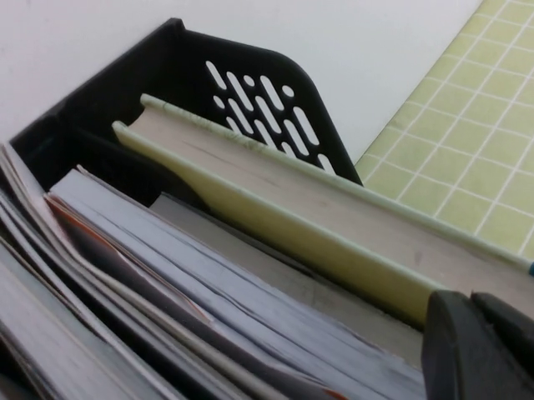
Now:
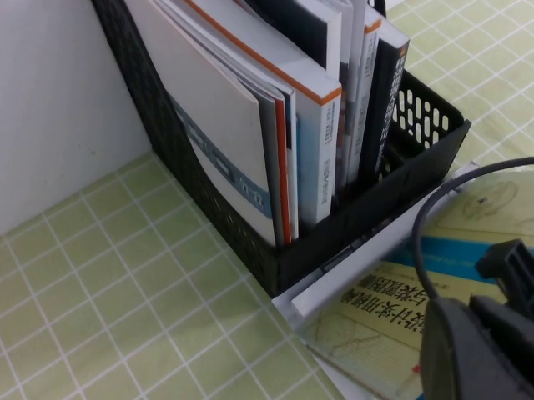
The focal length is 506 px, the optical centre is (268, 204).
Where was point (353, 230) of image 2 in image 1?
out of view
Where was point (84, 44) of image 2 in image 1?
out of view
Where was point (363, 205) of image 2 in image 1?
out of view
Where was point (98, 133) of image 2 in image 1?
out of view
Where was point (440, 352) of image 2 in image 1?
on the gripper
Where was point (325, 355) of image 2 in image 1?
out of view
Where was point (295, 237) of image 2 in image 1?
out of view
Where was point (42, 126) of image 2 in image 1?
out of view
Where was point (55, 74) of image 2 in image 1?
out of view
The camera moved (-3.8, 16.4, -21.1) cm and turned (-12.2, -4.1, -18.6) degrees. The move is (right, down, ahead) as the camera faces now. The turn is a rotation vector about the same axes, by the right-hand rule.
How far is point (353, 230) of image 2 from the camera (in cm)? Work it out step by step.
In image 1: out of view, so can't triangulate
Depth ≈ 51.6 cm
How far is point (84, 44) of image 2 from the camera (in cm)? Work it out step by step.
In image 1: out of view, so can't triangulate
Depth ≈ 50.4 cm
